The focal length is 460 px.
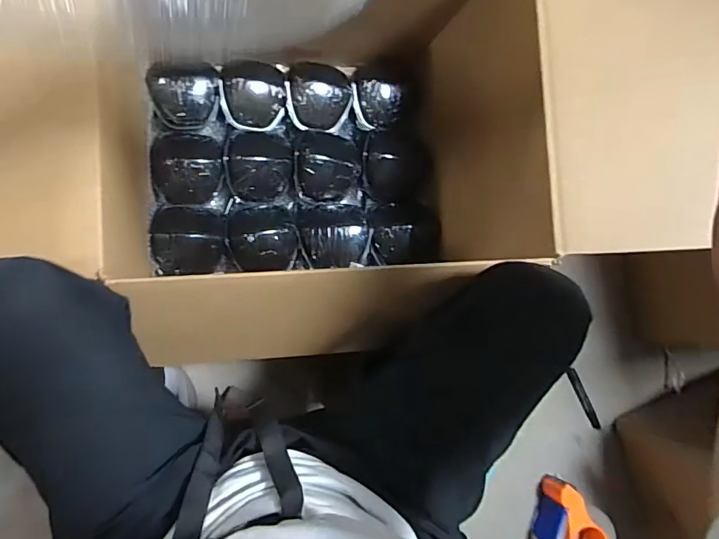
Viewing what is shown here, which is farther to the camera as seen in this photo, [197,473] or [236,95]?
[236,95]

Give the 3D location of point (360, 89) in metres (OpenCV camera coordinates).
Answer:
(-0.003, -0.331, 0.847)

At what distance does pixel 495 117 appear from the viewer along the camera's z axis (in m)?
0.684

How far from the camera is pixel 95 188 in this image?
44.1 centimetres

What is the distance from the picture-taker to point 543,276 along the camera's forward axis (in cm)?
48.8

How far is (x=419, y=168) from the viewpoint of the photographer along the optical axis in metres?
0.881

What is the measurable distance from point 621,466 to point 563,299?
73.4 centimetres

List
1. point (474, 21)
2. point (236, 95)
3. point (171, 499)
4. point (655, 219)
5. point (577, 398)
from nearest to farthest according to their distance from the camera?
point (171, 499) < point (655, 219) < point (474, 21) < point (236, 95) < point (577, 398)

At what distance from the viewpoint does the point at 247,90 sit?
0.782 metres

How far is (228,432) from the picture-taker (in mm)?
530

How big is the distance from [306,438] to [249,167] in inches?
17.92

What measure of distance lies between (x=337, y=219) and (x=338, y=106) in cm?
21.3

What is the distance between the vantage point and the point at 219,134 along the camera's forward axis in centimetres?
81.0

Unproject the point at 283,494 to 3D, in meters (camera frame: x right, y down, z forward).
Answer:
(-0.075, 0.212, 0.442)

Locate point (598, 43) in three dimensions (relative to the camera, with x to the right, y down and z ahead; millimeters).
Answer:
(252, -246, 539)

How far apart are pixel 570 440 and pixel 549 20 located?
2.601ft

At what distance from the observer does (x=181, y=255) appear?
0.727 m

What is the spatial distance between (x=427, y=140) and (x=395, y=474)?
560 mm

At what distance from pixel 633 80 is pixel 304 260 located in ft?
1.658

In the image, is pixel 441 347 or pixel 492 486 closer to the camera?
pixel 441 347

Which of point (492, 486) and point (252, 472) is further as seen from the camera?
point (492, 486)

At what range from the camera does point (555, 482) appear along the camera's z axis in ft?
3.174

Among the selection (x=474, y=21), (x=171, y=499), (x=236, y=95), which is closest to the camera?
(x=171, y=499)
